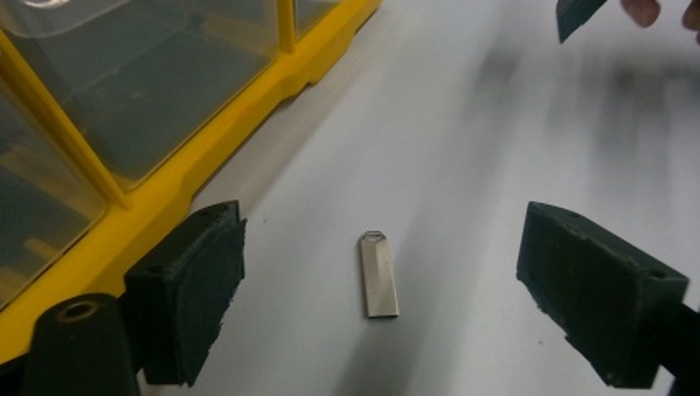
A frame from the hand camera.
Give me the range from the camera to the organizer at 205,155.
159 millimeters
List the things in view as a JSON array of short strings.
["yellow-framed case with clear panels", "silver USB stick", "dark gripper jaws", "pale tabletop", "fingertips", "dark object near the fingertips"]
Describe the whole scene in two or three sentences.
A small silver USB stick lies on a pale, smooth surface between two dark gripper jaws. A yellow-framed case with clear panels fills the upper left. At the top right, a person's fingertips and part of a dark object are just in view.
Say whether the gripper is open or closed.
The gripper is open.
